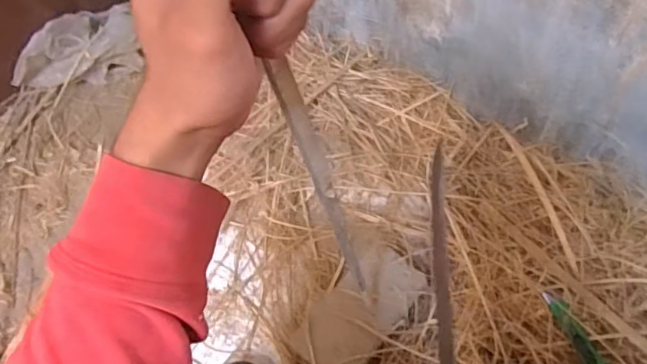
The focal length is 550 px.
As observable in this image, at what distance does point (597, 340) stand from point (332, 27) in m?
0.680

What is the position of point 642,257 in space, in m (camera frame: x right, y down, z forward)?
(0.466, 0.110, 0.783)

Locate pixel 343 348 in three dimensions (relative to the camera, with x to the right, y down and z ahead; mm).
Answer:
(29, 238, 798)

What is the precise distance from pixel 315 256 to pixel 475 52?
0.416 m

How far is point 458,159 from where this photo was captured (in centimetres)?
94.3

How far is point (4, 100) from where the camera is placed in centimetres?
107.5

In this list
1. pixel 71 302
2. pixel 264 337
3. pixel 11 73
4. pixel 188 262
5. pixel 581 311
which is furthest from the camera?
pixel 11 73

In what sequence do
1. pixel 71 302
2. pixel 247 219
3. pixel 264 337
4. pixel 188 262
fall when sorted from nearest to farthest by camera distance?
pixel 71 302
pixel 188 262
pixel 264 337
pixel 247 219

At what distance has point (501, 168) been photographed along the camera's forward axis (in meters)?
0.911

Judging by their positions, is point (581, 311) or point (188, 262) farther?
point (581, 311)

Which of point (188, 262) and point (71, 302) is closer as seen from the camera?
point (71, 302)

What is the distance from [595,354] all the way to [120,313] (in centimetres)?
71.8

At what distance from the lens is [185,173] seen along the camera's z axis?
10.56 inches

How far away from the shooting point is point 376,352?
802mm

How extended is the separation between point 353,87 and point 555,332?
0.531m

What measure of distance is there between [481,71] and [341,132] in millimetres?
276

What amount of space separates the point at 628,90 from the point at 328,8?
530 mm

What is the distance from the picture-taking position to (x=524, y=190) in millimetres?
883

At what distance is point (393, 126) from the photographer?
1.006m

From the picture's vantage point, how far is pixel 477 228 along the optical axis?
0.870 meters

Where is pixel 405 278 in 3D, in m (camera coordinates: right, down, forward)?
(0.124, 0.146, 0.837)

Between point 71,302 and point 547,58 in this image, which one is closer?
point 71,302

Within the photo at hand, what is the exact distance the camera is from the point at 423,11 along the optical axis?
853 millimetres
